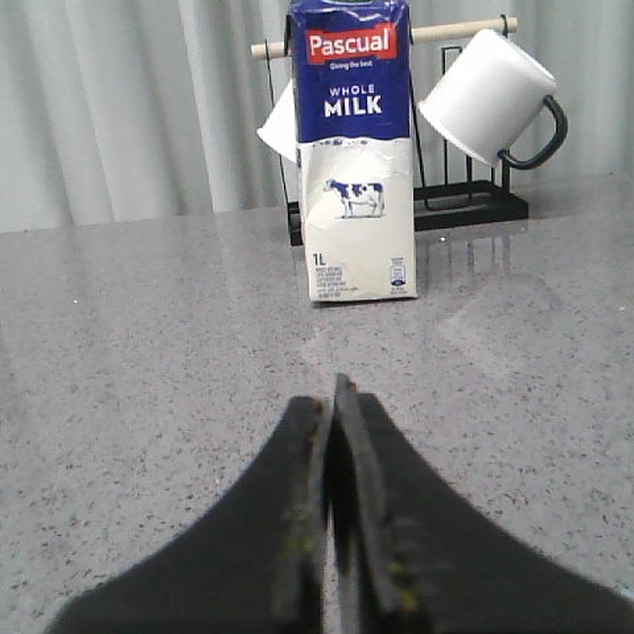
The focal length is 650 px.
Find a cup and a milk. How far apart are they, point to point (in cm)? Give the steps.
Cup: at (493, 91), depth ≈ 53.7 cm
Milk: at (349, 45), depth ≈ 38.8 cm
Offset in the image plane ≈ 12.4 cm
Depth offset = 53.7 − 38.8 = 14.9 cm
Distance = √(offset in the image plane² + depth offset²) = √(12.4² + 14.9²) = 19.4 cm
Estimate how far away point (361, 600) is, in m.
0.074
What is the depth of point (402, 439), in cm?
9.4
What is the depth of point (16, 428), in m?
0.330
